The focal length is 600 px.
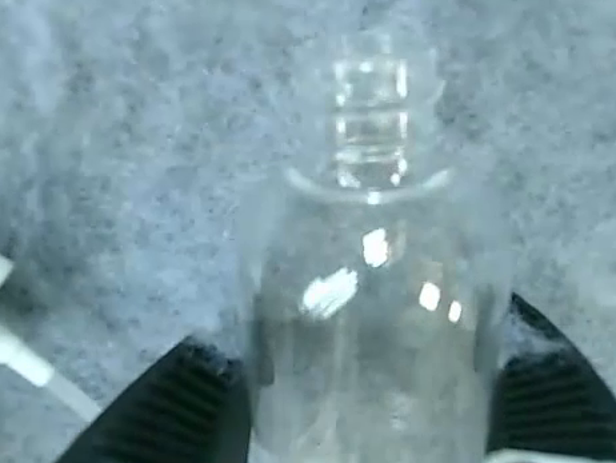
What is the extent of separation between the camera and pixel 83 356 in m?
0.127

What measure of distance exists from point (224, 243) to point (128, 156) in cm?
2.2

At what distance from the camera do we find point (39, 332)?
12.3 cm

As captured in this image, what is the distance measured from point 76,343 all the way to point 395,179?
7.4 cm

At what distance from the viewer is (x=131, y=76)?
92mm

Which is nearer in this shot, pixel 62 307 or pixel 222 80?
pixel 222 80

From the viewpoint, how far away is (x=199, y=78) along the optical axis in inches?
3.63

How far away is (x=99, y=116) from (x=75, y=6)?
0.056 ft

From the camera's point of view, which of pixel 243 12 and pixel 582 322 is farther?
pixel 582 322

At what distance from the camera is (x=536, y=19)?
8.7 centimetres

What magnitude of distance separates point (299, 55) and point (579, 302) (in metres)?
0.074

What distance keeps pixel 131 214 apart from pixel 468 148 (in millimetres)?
59

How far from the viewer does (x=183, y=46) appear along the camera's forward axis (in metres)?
0.089

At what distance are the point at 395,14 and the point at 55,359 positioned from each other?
9.7 centimetres

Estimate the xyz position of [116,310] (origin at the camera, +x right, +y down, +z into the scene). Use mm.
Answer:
(-38, 15, 120)

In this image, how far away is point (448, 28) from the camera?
87 millimetres

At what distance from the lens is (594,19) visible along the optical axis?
0.086m

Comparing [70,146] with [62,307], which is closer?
[70,146]

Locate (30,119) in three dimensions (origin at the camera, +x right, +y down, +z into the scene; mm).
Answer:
(-44, -18, 97)

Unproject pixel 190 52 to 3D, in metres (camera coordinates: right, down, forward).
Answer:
(-0.018, -0.027, 0.090)

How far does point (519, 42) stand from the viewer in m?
0.088
